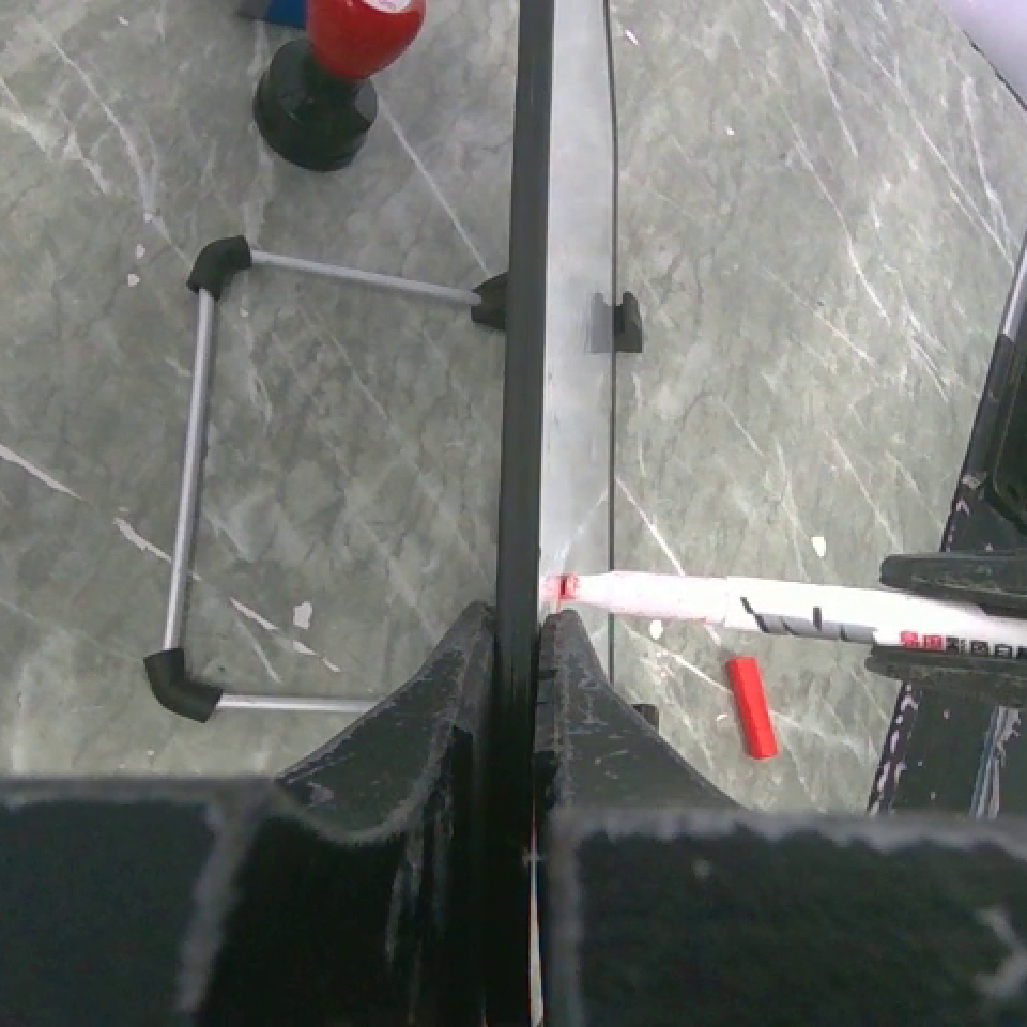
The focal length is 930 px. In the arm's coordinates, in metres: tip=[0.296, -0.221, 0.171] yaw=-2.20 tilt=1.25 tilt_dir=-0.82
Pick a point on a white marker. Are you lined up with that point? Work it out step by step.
White marker: at (891, 619)
Spot straight below the gripper: (277, 711)
Gap right in the picture ≈ 0.062 m
Gap up in the picture ≈ 0.006 m
Picture right, in the arm's axes = (cos(yaw), sin(yaw)) = (cos(-2.20), sin(-2.20)) = (-0.589, -0.808)
Picture up, in the arm's axes = (-sin(yaw), cos(yaw)) = (0.808, -0.589)
Move = gap right × picture right + gap up × picture up = 0.062 × (-0.589, -0.808) + 0.006 × (0.808, -0.589) = (-0.032, -0.054) m
New position = tip + move = (0.296, -0.221) + (-0.032, -0.054) = (0.264, -0.275) m
Length of the move = √((-0.032)² + (-0.054)²) = 0.063 m
Lined up (within 0.02 m)? 0.063 ≥ 0.02, so no
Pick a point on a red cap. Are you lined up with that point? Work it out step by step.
Red cap: at (739, 668)
Spot straight below the gripper: (277, 711)
Gap right in the picture ≈ 0.184 m
Gap up in the picture ≈ 0.030 m
Picture right, in the arm's axes = (cos(yaw), sin(yaw)) = (cos(-2.20), sin(-2.20)) = (-0.589, -0.808)
Picture up, in the arm's axes = (-sin(yaw), cos(yaw)) = (0.808, -0.589)
Move = gap right × picture right + gap up × picture up = 0.184 × (-0.589, -0.808) + 0.030 × (0.808, -0.589) = (-0.084, -0.166) m
New position = tip + move = (0.296, -0.221) + (-0.084, -0.166) = (0.212, -0.387) m
Length of the move = √((-0.084)² + (-0.166)²) = 0.186 m
Lined up (within 0.02 m)? 0.186 ≥ 0.02, so no
